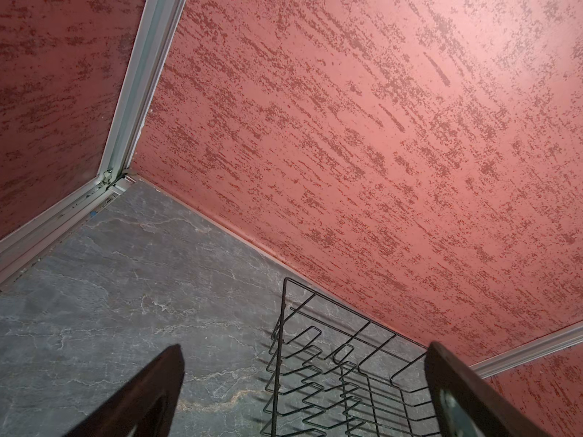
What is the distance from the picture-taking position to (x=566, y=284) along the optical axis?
0.582m

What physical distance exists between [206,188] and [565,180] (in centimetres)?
70.1

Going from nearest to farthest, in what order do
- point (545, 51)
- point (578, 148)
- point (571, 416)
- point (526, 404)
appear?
point (545, 51), point (578, 148), point (571, 416), point (526, 404)

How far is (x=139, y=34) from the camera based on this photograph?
35.9cm

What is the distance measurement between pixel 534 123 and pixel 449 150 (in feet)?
0.433

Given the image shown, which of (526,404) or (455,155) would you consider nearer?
(455,155)

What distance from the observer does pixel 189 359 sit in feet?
1.184

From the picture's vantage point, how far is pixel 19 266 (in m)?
0.320

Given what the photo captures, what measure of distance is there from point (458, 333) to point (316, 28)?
849mm

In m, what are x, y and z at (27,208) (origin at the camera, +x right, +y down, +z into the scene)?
(-0.379, -0.013, 0.374)

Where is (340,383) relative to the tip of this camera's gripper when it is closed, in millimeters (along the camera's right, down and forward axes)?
(96, 263, 398)

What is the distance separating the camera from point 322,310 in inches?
23.15

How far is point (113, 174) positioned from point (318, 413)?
55.7 cm

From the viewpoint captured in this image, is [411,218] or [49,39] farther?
[411,218]

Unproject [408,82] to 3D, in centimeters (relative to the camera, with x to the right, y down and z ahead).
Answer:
(18.7, -20.2, 37.8)

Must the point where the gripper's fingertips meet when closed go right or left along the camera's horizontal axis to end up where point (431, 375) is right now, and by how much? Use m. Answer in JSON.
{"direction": "right", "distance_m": 0.047}

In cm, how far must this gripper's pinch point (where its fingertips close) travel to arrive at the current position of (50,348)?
34.6

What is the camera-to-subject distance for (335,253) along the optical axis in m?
0.599

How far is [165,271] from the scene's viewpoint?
420 millimetres

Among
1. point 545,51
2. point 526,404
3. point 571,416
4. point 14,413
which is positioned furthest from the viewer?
point 526,404

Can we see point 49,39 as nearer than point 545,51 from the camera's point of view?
Yes

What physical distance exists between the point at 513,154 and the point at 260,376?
56.8 centimetres

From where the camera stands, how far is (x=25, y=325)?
289 mm

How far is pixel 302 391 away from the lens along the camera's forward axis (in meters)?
0.435

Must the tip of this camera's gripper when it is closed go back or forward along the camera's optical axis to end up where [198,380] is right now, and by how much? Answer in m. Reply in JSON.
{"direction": "forward", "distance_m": 0.256}

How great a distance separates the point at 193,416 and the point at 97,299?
0.629ft

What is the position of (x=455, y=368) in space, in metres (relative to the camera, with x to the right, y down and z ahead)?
(0.053, 0.045, 0.076)
